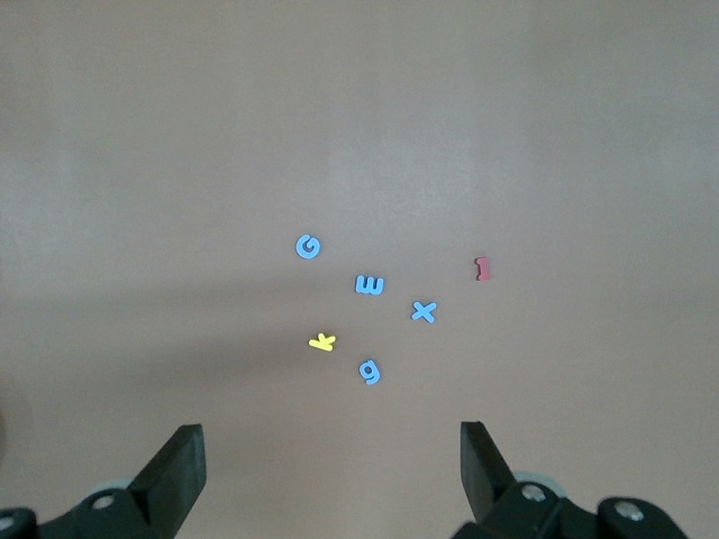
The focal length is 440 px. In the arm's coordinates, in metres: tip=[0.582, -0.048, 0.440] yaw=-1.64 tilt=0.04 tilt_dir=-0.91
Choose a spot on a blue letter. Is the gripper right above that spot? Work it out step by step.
Blue letter: at (365, 285)
Where the gripper would land: (340, 287)
Offset right in the image ≈ 0.034 m
Offset up in the image ≈ 0.001 m
Image right, in the arm's axes = (cos(yaw), sin(yaw)) = (cos(-1.64), sin(-1.64)) = (-0.069, -0.998)
Image up, in the arm's axes = (-sin(yaw), cos(yaw)) = (0.998, -0.069)
Move = offset right × image right + offset up × image up = 0.034 × (-0.069, -0.998) + 0.001 × (0.998, -0.069) = (-0.001, -0.034) m
Goal = tip + move = (0.582, -0.048) + (-0.001, -0.034) = (0.581, -0.082) m
Distance to move = √((-0.001)² + (-0.034)²) = 0.034 m
Lined up (within 0.02 m)? 0.034 ≥ 0.02, so no
